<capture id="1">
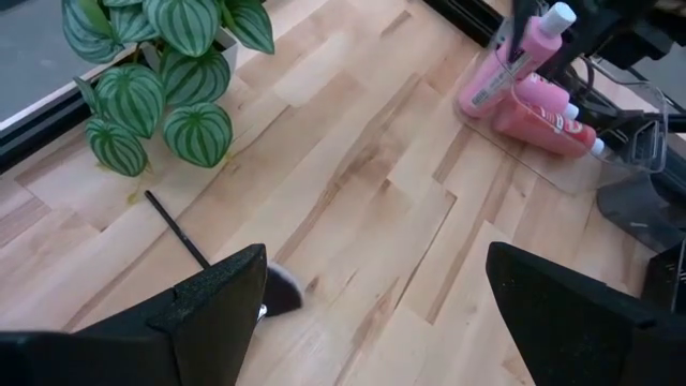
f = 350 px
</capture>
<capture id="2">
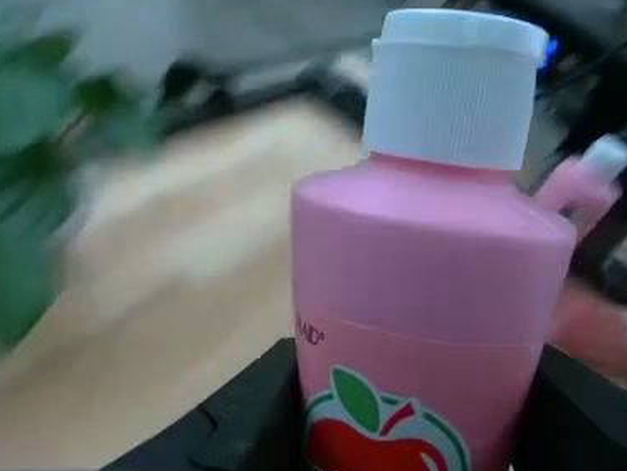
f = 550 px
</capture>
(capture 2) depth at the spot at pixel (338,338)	7.8 cm.
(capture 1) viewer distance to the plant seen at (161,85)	28.6 cm.
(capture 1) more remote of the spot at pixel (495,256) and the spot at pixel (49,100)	The spot at pixel (49,100).
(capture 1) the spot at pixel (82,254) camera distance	29.3 cm.
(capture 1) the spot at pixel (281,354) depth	31.1 cm.
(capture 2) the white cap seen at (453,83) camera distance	7.6 cm.
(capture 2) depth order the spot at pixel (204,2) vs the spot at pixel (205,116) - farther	The spot at pixel (204,2).
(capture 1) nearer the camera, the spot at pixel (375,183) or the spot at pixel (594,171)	The spot at pixel (375,183).
